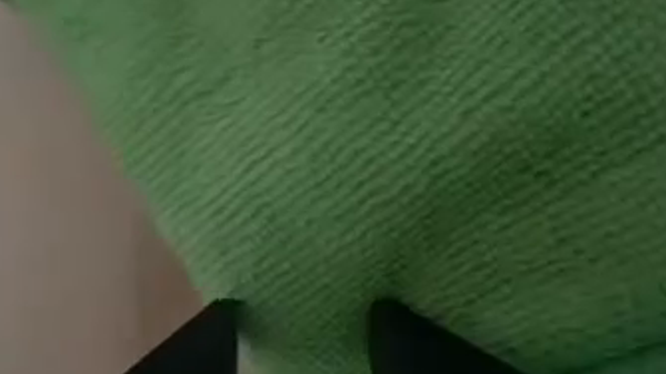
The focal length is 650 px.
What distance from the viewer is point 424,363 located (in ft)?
0.27

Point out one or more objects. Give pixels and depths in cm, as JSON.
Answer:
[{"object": "roll", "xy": [450, 100], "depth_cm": 10.3}]

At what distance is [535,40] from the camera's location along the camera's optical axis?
0.10 m

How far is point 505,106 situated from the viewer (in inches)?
4.01

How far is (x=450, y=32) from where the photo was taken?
0.10 metres

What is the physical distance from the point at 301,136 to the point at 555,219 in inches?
1.63

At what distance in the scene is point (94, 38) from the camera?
0.378ft

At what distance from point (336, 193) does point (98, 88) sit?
0.05 metres

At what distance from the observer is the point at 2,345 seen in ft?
0.43

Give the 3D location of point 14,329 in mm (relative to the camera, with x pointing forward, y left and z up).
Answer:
(132, 69, -31)

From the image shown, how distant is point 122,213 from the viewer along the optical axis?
13.2 cm

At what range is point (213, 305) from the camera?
3.94 inches

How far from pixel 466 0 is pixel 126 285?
0.278ft

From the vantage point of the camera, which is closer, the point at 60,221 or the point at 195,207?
the point at 195,207

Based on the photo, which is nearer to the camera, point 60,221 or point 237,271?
point 237,271

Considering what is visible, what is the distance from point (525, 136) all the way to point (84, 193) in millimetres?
88

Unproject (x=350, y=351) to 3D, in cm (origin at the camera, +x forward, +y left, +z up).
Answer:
(10.9, -0.3, -2.8)
